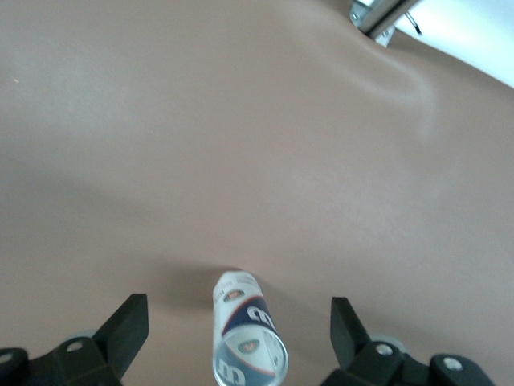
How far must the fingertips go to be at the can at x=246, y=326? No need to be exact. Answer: around 17 centimeters
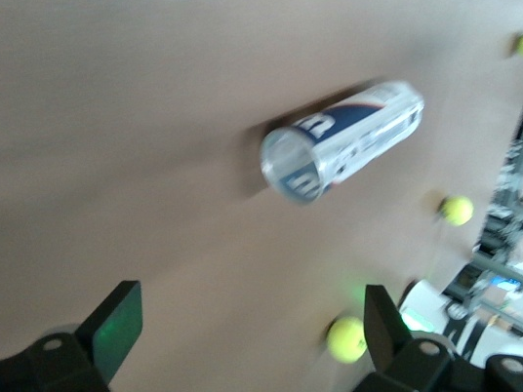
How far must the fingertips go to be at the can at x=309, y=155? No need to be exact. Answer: around 19 centimeters
